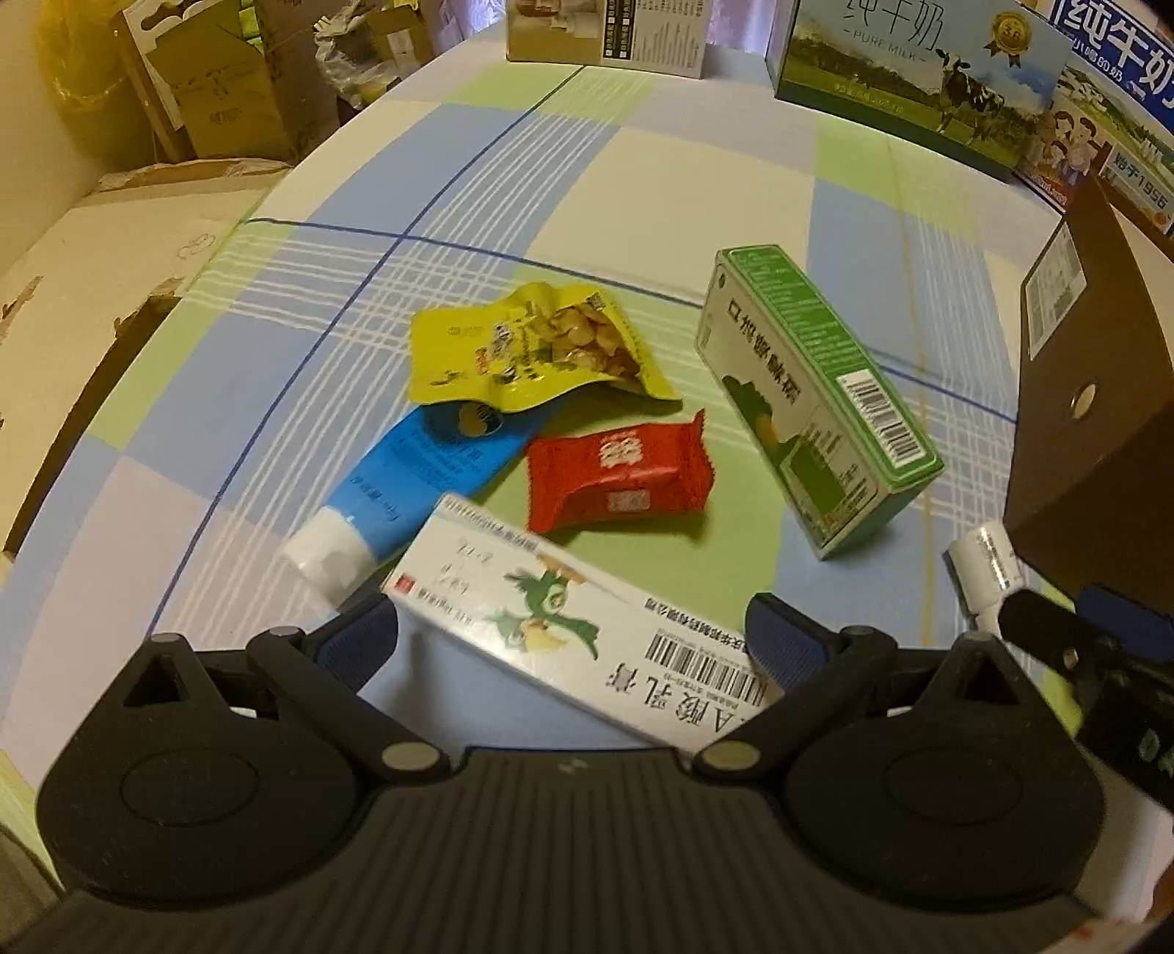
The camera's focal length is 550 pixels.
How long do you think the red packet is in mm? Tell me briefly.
It's about 64 mm long.
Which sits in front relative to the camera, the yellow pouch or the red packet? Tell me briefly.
The red packet is in front.
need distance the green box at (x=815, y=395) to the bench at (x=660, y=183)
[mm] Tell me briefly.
About 205 mm.
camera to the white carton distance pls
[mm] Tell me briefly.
I'd estimate 151 mm.
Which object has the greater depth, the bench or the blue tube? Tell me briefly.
The bench is the farther one.
